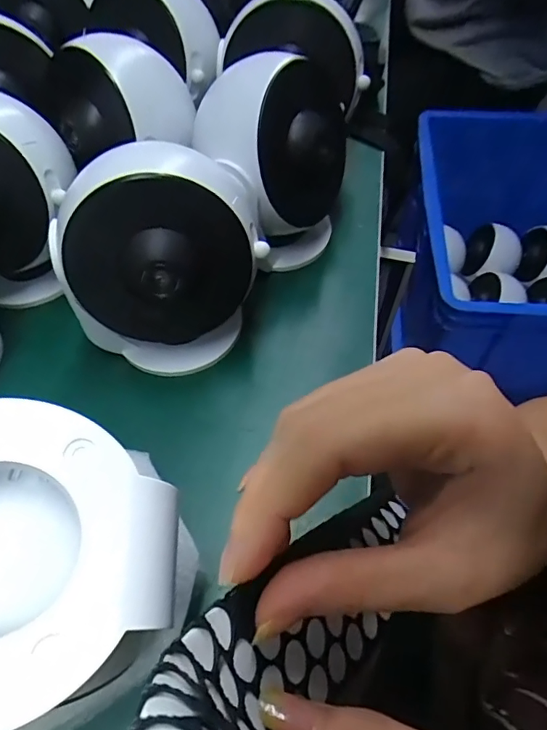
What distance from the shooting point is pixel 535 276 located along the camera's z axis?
2.992 feet

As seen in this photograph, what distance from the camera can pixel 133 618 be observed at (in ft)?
0.45

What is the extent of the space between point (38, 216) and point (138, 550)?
0.765 ft

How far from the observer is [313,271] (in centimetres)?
37.4

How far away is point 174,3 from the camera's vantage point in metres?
0.35

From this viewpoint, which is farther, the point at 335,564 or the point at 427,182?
the point at 427,182

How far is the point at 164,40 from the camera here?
1.211ft

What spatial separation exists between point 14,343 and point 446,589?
318 mm

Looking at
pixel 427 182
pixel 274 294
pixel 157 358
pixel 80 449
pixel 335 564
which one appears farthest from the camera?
pixel 427 182

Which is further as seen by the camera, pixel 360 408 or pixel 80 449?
pixel 80 449

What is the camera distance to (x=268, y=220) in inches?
12.36

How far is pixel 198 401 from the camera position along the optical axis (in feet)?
1.02

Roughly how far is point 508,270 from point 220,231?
31.19 inches

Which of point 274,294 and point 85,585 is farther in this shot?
point 274,294

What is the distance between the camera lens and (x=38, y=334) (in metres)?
0.34

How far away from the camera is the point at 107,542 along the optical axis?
14.2cm

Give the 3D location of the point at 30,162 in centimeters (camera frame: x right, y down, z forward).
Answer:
(-13.8, -11.5, 27.8)

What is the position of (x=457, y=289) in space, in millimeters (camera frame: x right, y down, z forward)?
(321, -132, 854)

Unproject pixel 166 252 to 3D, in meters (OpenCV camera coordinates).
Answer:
(-0.055, -0.058, 0.254)

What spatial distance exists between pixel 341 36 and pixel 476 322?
0.36m

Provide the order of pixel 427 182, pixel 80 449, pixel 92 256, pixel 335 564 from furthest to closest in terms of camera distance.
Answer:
pixel 427 182 > pixel 92 256 > pixel 80 449 > pixel 335 564

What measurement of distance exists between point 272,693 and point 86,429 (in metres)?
0.09

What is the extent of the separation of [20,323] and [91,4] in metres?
0.27
